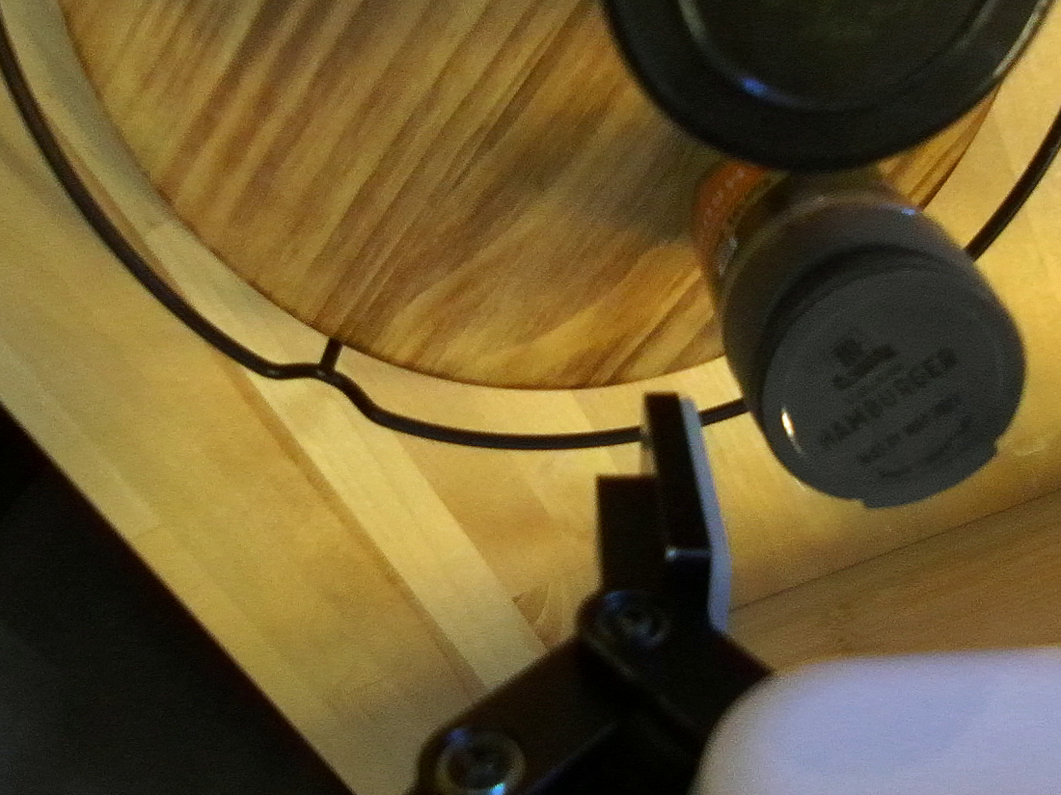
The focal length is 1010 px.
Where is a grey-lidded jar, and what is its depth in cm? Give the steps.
Pixel: (871, 342)
Opposite edges: (734, 372), (973, 264)
Size in the image = sqrt((973 - 734)^2 + (372 - 264)^2) = 262 px
Real size: about 3.8 cm
Depth = focal length * real size / size in the image = 1010 * 3.8 / 262 = 14.6 cm
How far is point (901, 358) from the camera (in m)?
0.152
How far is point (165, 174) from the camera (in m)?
0.253
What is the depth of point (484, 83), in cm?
24.3
